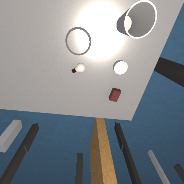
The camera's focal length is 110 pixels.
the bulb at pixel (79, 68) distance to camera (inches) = 14
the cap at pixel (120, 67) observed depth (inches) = 14
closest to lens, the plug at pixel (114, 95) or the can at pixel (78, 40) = can
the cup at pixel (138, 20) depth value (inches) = 11
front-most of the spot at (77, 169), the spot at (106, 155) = spot at (106, 155)
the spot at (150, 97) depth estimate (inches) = 57
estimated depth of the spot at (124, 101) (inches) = 18
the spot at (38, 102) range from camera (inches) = 17
